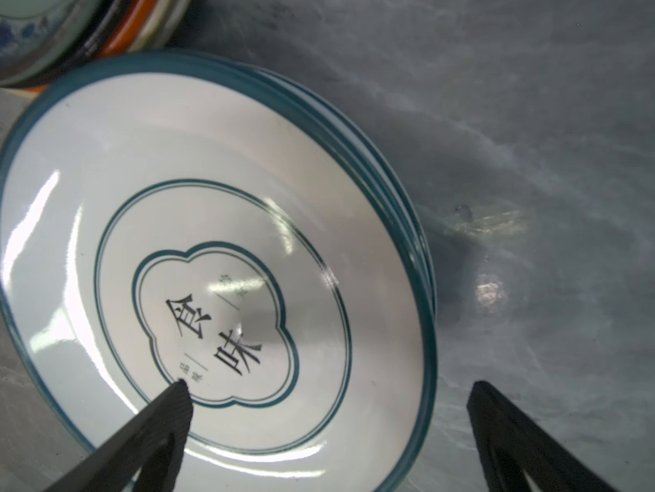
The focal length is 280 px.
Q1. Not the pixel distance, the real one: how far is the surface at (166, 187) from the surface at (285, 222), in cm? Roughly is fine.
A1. About 5 cm.

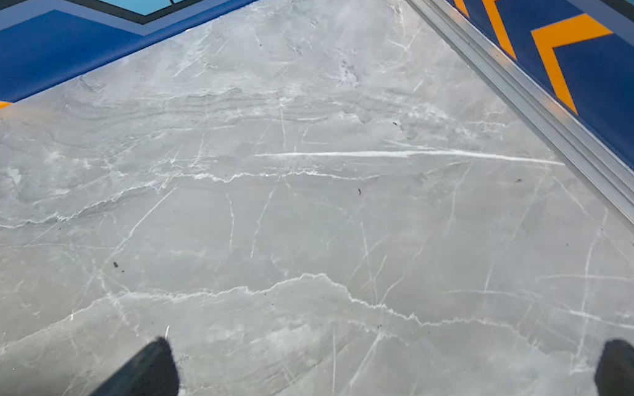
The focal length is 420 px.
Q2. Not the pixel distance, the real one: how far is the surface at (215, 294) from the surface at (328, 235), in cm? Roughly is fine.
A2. About 8 cm.

